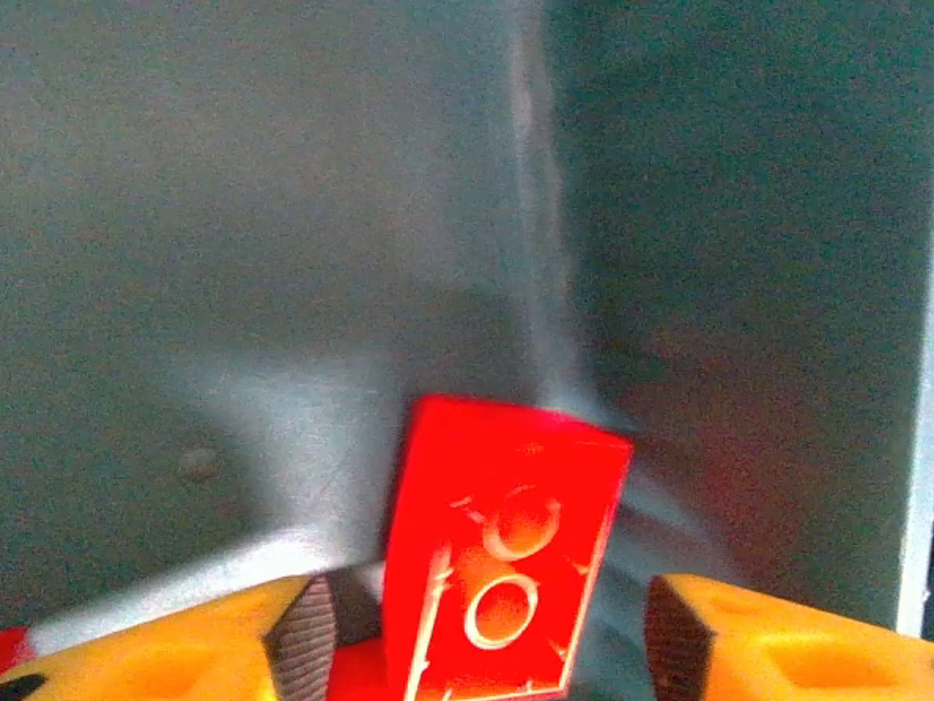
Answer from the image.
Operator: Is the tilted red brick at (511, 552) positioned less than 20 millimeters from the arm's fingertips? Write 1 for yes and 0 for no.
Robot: 1
